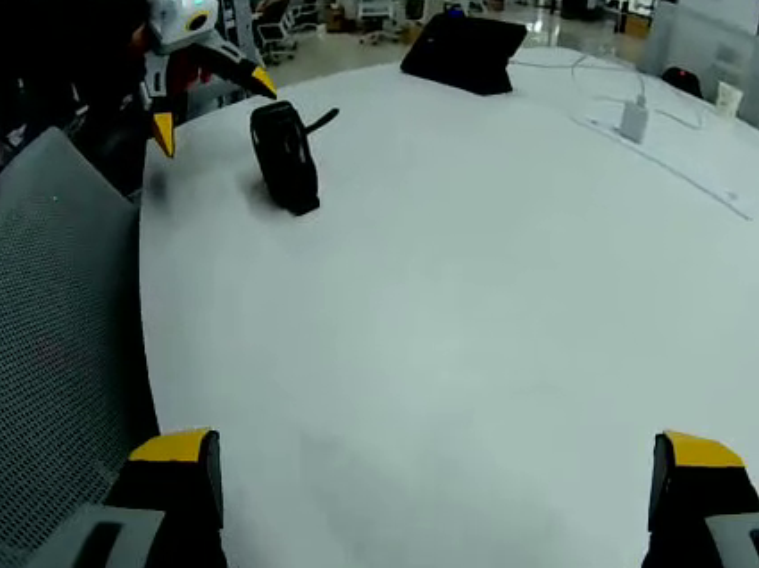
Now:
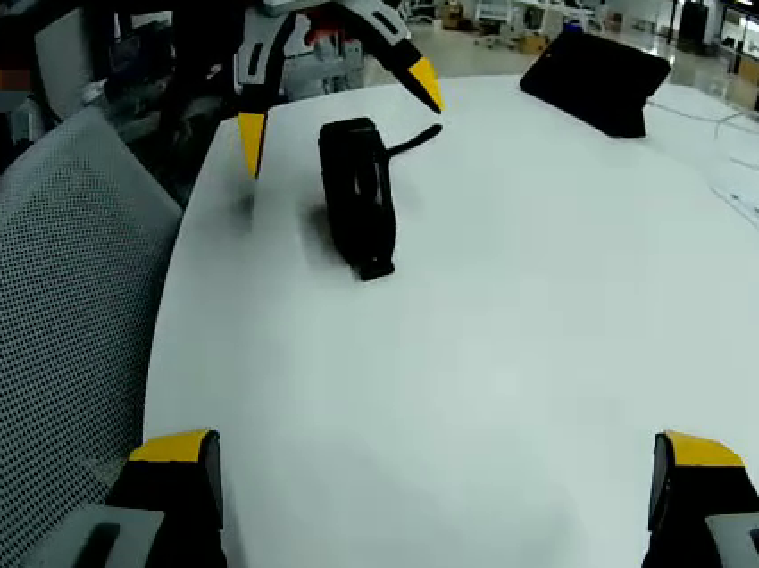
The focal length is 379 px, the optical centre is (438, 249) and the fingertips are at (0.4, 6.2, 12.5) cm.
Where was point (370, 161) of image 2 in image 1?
[294, 127]
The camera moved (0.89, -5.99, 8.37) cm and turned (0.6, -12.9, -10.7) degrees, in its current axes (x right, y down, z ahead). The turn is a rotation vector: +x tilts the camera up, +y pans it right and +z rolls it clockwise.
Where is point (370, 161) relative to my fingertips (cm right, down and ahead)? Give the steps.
Match in image 1: (294, 127)
Lens distortion: too large to triangulate
Estimated depth ~ 23.8 cm
Right of the camera ~ -4.4 cm
Down from the camera ~ -5.7 cm
From the fingertips = (right, down, depth) - fingertips = (-4.4, -5.7, 23.8) - (0.4, 6.2, 12.5) = (-4.8, -11.9, 11.3) cm
Would the fingertips close on that exact spot? no
